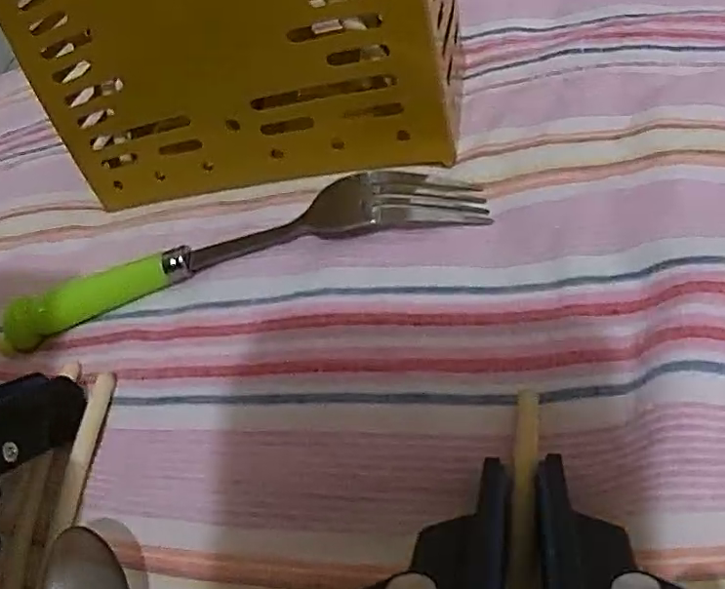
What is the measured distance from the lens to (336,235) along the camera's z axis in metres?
0.18

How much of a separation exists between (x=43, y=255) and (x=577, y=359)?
0.698ft

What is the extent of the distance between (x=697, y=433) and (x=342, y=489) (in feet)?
0.26

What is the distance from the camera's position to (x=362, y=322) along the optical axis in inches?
6.16

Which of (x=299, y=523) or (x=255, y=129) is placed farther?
(x=255, y=129)

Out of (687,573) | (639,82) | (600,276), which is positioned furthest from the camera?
(639,82)

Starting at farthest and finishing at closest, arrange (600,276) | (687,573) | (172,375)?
(172,375)
(600,276)
(687,573)

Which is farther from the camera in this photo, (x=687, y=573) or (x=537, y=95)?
(x=537, y=95)

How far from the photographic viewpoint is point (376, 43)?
167 mm

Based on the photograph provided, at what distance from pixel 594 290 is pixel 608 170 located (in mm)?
47

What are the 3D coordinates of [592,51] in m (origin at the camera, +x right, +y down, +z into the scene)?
(0.085, -0.097, 0.209)

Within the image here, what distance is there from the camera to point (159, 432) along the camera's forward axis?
0.508ft

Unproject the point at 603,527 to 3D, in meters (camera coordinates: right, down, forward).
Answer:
(0.038, 0.039, 0.088)

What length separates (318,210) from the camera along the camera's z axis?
0.587 ft

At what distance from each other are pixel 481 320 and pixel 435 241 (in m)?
0.03

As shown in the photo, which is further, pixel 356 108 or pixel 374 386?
pixel 356 108

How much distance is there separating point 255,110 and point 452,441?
4.89 inches

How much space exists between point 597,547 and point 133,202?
21.2 centimetres

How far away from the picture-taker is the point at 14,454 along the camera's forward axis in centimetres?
13.7

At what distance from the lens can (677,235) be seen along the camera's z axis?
0.470ft

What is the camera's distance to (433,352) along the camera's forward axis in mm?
145

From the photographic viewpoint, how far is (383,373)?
0.476 ft

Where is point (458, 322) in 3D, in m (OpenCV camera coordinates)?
(0.024, 0.007, 0.148)
